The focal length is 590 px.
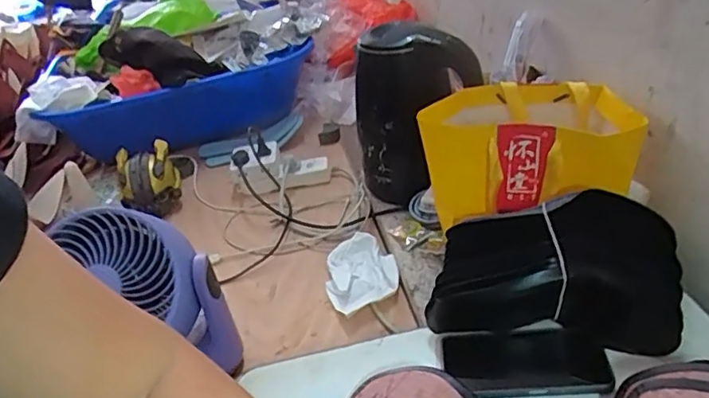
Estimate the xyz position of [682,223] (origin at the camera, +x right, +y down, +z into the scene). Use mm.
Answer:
(363, 27, 651)

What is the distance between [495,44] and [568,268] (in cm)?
61.4

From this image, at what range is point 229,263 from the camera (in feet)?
3.055

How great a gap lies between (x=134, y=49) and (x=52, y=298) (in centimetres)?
98.9

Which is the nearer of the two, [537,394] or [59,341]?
[59,341]

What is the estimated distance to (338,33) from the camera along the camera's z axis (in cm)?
143.4

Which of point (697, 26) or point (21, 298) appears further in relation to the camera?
point (697, 26)

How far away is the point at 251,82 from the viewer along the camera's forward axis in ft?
3.926

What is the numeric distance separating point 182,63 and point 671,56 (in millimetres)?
828

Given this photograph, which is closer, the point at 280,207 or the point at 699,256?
the point at 699,256

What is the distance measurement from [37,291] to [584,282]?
491mm

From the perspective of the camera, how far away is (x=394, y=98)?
789 mm

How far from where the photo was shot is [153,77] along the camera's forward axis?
44.22 inches

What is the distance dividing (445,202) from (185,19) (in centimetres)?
86.8

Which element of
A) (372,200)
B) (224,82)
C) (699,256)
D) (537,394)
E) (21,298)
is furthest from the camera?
(224,82)

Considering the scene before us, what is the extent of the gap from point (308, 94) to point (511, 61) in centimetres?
59.9

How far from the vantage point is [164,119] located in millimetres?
1161

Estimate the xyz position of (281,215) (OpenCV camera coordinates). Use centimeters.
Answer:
(-12.1, 2.7, 97.4)

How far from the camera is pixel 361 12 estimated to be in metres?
1.490

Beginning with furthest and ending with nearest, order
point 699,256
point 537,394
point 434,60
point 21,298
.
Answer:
point 434,60
point 699,256
point 537,394
point 21,298

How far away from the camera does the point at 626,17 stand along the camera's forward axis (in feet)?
2.328

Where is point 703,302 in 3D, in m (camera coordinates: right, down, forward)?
(0.375, 0.112, 0.632)

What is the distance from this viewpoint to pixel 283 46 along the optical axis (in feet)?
3.870
